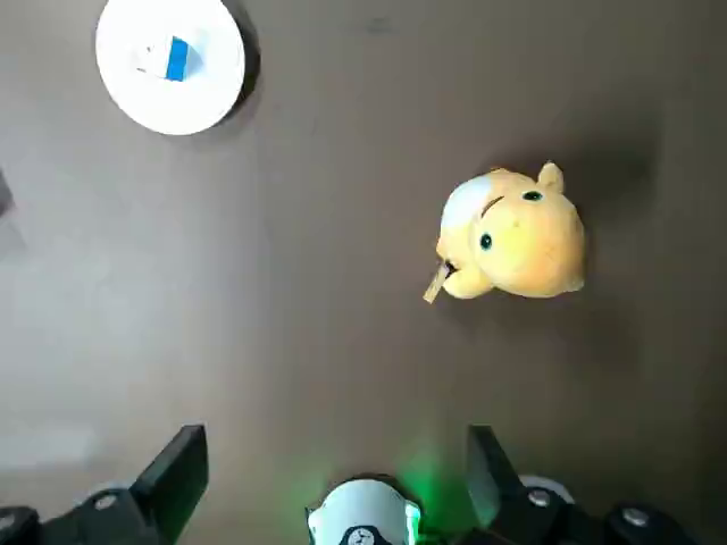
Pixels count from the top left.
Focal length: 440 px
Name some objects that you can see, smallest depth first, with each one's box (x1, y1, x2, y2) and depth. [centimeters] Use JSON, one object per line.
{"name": "yellow plush toy", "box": [425, 162, 585, 302], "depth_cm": 40.8}
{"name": "white round container", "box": [95, 0, 245, 135], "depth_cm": 54.5}

